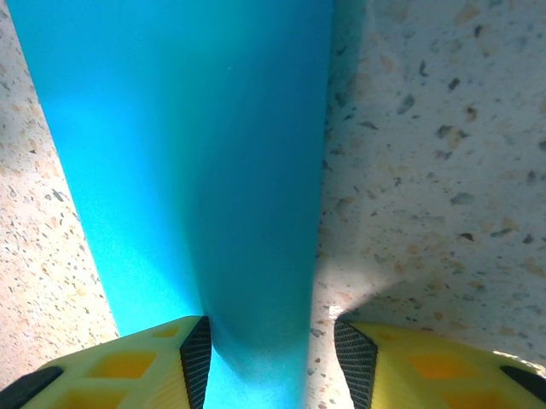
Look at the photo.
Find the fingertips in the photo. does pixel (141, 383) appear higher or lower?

Pixel (141, 383) is lower in the photo.

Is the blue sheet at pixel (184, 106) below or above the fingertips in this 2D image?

The blue sheet at pixel (184, 106) appears above the fingertips in the 2D image.

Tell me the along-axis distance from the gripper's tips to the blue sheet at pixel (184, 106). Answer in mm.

It's 9 mm.

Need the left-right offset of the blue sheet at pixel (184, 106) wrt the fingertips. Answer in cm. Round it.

Maybe 2 cm left.

